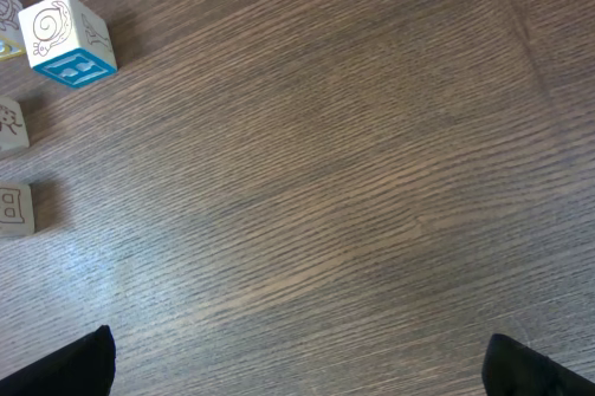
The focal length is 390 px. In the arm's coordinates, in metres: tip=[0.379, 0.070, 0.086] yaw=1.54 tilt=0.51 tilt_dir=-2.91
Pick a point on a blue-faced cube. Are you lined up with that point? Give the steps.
Blue-faced cube: pixel (68, 39)
Spot straight below the gripper: (327, 292)
Offset right in the image ≈ -0.126 m
Offset up in the image ≈ 0.124 m
Image right, in the arm's axes = (cos(yaw), sin(yaw)) = (cos(1.54), sin(1.54)) = (0.031, 1.000)
Image up, in the arm's axes = (-sin(yaw), cos(yaw)) = (-1.000, 0.031)
Move = offset right × image right + offset up × image up = -0.126 × (0.031, 1.000) + 0.124 × (-1.000, 0.031) = (-0.128, -0.122) m
Goal = tip + move = (0.379, 0.070) + (-0.128, -0.122) = (0.251, -0.052) m
Length of the move = √((-0.128)² + (-0.122)²) = 0.177 m
Lined up (within 0.02 m)? 0.177 ≥ 0.02, so no
